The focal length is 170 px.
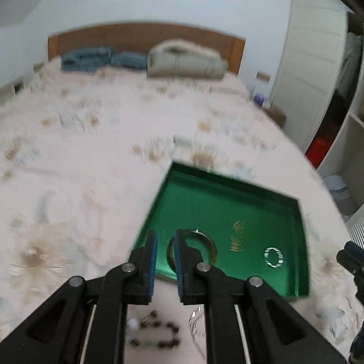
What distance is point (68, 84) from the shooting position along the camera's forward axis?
823 millimetres

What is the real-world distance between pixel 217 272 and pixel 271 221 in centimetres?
30.2

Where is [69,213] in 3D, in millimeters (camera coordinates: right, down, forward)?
(-192, 53, 245)

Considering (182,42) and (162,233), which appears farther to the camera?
(182,42)

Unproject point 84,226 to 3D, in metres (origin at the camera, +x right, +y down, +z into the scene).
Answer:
(-0.155, 0.071, 0.236)

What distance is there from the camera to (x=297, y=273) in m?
0.24

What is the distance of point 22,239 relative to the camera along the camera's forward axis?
0.18 meters

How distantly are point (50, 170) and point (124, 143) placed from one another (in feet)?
0.64

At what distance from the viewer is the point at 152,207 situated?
0.26 meters

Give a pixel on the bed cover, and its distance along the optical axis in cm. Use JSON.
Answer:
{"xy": [83, 168], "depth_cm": 32.6}

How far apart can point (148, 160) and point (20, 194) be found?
30.3 cm

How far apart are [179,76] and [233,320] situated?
1.19 m

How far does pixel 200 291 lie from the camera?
0.06 m

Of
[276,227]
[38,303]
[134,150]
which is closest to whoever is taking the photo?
[38,303]

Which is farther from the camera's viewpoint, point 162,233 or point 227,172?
point 227,172

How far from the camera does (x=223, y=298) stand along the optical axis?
0.174ft

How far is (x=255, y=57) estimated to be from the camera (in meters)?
1.27

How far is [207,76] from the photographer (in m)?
0.99
